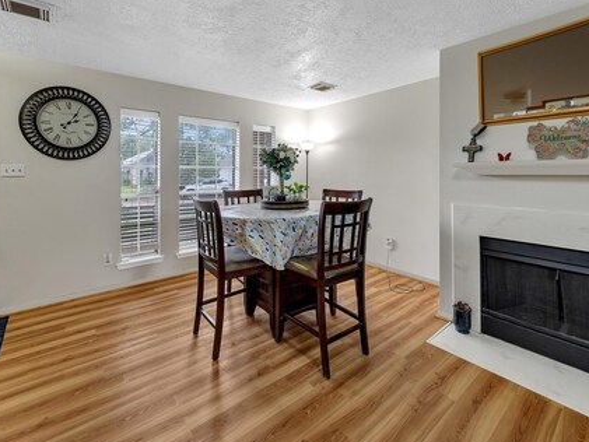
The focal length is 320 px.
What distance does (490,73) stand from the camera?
2509 millimetres

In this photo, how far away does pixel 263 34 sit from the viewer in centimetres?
242

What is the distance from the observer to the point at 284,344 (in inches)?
92.6

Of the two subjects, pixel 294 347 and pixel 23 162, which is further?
pixel 23 162

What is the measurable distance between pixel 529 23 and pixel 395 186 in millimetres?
1958

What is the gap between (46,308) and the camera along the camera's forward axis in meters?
2.87

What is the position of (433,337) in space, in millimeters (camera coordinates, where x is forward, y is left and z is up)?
(2525, -1038, -890)

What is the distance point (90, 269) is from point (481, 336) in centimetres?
363

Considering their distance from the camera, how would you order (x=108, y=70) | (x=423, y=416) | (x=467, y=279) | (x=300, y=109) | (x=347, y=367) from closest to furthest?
(x=423, y=416) → (x=347, y=367) → (x=467, y=279) → (x=108, y=70) → (x=300, y=109)

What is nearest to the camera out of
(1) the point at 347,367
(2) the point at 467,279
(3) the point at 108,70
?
(1) the point at 347,367

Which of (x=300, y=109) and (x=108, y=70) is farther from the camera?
(x=300, y=109)

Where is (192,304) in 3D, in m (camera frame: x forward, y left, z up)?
(3.02, 0.99, -0.80)

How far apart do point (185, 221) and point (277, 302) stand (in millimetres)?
2081

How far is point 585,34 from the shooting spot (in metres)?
2.12

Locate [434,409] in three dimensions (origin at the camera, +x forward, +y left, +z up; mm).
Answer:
(1784, -741, -1013)

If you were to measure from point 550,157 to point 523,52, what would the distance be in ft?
2.54

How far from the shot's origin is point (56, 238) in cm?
300

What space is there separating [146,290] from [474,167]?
3263 millimetres

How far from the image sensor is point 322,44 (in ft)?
8.58

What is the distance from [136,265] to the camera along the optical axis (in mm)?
3494

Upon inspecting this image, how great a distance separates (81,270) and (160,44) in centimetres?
230

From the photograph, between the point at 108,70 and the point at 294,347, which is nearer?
the point at 294,347

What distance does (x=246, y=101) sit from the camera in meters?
4.30
